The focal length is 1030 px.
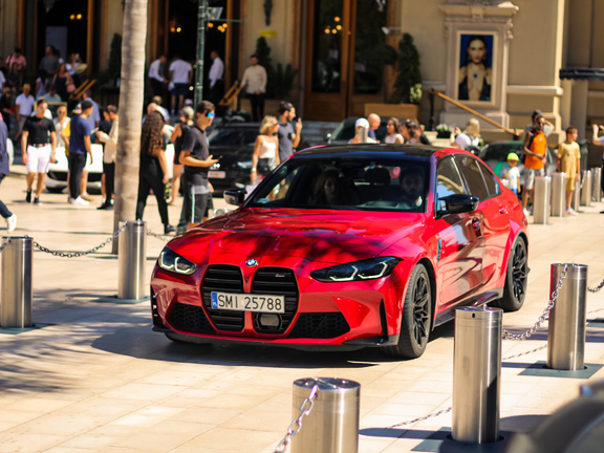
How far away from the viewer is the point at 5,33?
34408 millimetres

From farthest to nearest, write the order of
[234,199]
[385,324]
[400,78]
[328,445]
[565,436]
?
[400,78] > [234,199] > [385,324] > [328,445] > [565,436]

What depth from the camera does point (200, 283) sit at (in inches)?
288

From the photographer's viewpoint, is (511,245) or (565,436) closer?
(565,436)

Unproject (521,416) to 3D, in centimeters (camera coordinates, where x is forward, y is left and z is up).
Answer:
(603, -129, -112)

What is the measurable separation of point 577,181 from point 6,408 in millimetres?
17231

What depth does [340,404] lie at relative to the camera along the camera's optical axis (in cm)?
394

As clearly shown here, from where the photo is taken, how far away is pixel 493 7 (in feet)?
94.8

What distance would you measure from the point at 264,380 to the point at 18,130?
24.5 metres

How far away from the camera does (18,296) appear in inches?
330

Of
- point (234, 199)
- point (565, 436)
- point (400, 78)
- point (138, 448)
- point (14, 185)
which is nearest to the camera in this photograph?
point (565, 436)

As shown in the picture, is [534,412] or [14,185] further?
[14,185]

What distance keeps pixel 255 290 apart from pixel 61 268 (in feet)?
17.4

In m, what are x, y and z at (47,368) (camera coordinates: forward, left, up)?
(7.19, 1.78, -1.00)

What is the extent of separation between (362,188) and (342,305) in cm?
167

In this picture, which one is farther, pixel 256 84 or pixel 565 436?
pixel 256 84

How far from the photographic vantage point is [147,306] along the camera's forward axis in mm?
9679

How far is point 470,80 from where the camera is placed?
29436 mm

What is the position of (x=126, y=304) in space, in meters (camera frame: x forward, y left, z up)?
(9.76, 1.67, -0.74)

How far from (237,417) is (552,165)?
677 inches

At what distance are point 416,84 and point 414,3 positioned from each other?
2.45m

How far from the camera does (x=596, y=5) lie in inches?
1321

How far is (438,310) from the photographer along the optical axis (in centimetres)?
787
